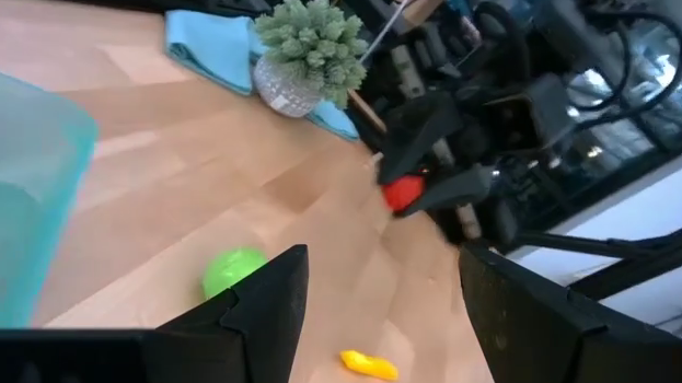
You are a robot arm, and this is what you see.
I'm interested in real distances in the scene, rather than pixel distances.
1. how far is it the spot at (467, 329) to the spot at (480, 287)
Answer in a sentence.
The vector from the spot at (467, 329) to the spot at (480, 287) has a length of 1.3 cm.
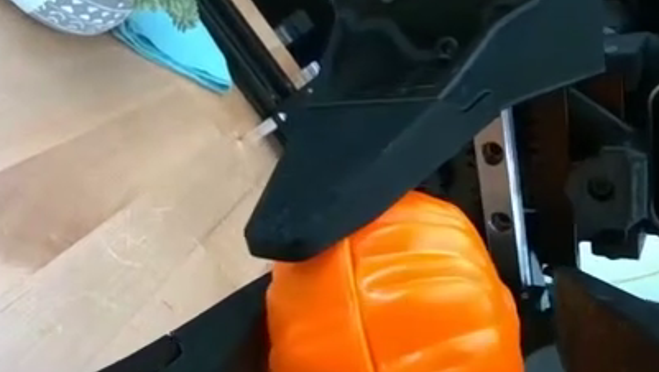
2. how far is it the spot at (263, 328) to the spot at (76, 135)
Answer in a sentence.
The vector from the spot at (263, 328) to the spot at (76, 135) has a length of 27.1 cm.
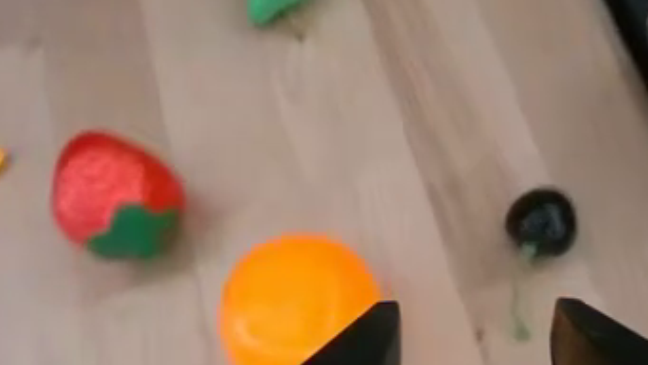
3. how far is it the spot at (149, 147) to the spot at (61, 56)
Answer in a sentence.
The vector from the spot at (149, 147) to the spot at (61, 56) has a length of 6.5 cm.
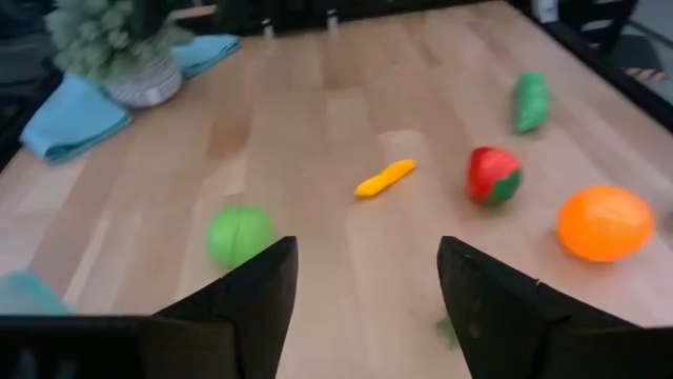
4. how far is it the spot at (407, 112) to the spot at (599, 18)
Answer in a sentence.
The vector from the spot at (407, 112) to the spot at (599, 18) has a length of 48.6 cm.
